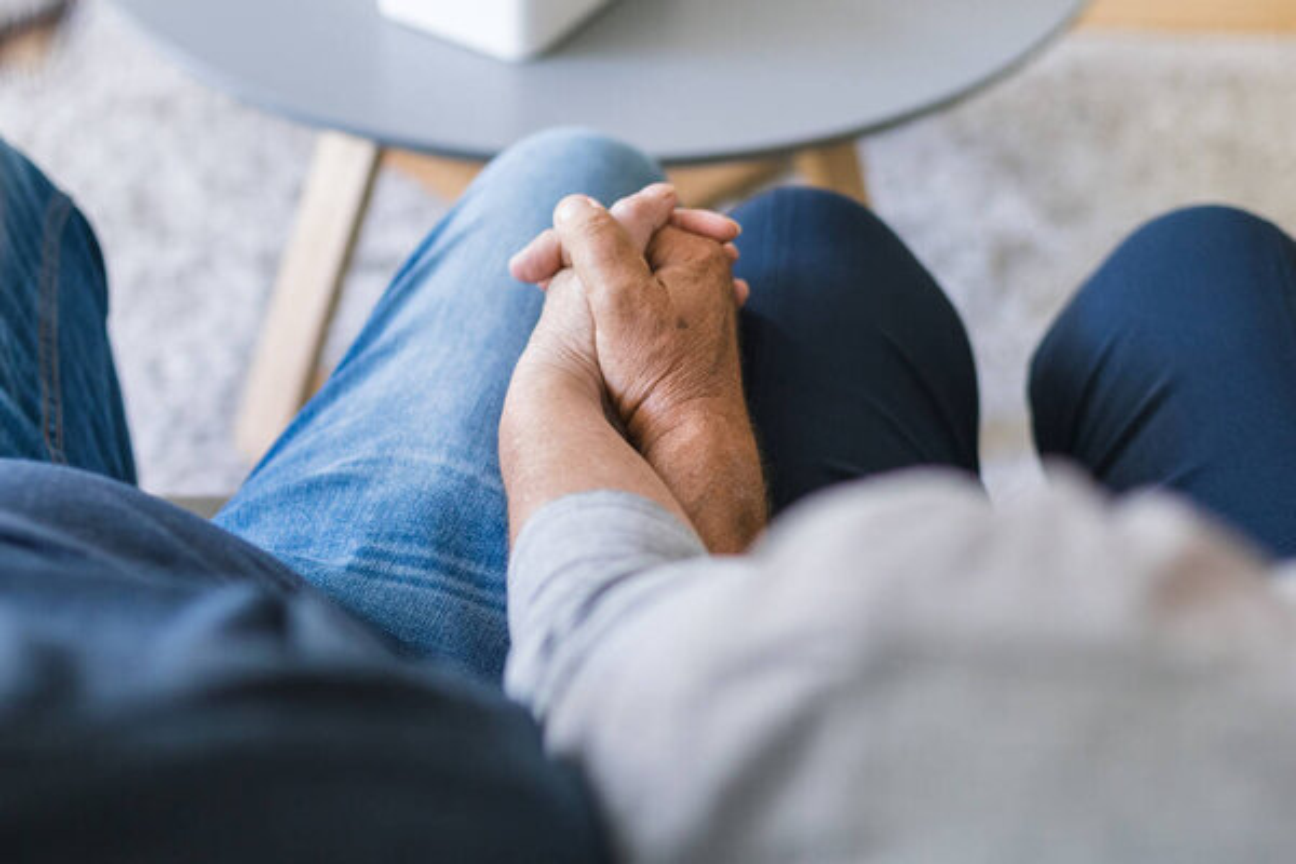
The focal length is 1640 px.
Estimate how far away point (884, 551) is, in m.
0.575
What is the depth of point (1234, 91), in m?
1.869
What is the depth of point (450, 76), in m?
1.228
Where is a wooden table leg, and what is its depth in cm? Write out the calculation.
Location: (305, 288)
Edges: (253, 456), (353, 141)
Size in pixels = sqrt((353 - 253)**2 + (456 - 141)**2) = 330 px
Actual size ~ 30.0 cm
Depth = focal length * actual size / size in pixels = 1640 * 30.0 / 330 = 149.1 cm
